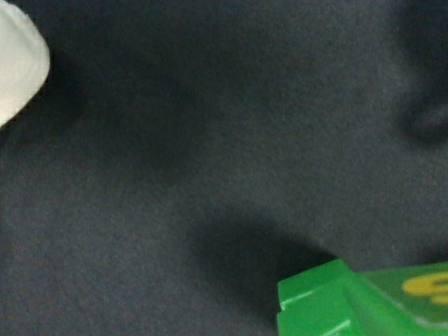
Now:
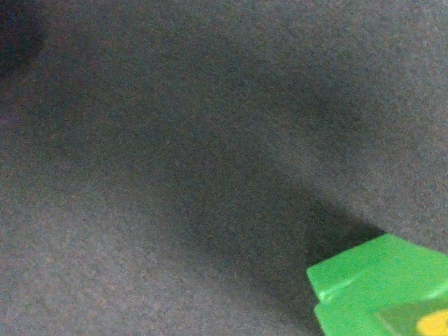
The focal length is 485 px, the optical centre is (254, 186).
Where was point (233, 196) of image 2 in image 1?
[223, 228]
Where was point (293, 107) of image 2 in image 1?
[270, 162]
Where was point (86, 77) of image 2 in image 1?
[115, 135]
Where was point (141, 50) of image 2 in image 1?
[157, 116]
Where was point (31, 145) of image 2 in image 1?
[72, 186]
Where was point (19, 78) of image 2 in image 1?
[64, 135]
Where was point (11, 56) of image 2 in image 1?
[58, 118]
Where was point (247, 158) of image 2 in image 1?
[234, 199]
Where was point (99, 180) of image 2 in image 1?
[123, 213]
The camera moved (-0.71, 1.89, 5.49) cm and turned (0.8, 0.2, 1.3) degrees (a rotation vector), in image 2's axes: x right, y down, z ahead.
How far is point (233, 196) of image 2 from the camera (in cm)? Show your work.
Same point in image 1: (223, 228)
Lens distortion: small
Corrected for the turn = (223, 228) rotated by (-0.8, -0.2, -1.3) degrees = (222, 236)
Shift in y = 236 - 196 = 40 px
Pixels from centre = 236 - 186 = 50 px
Depth = (focal length × move down - pixels from centre × move ahead) / shift = (485 × 1.89 - 50 × 5.49) / 40 = (916.65 - 274.5) / 40 = 642.15 / 40 = 16.1 cm
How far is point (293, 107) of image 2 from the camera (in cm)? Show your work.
Same point in image 1: (270, 162)
Lens distortion: small
Corrected for the turn = (270, 162) rotated by (-0.8, -0.2, -1.3) degrees = (268, 168)
Shift in y = 168 - 107 = 61 px
Pixels from centre = 168 - 186 = -18 px
Depth = (focal length × move down - pixels from centre × move ahead) / shift = (485 × 1.89 - (-18) × 5.49) / 61 = (916.65 - (-98.82)) / 61 = 1015.47 / 61 = 16.6 cm
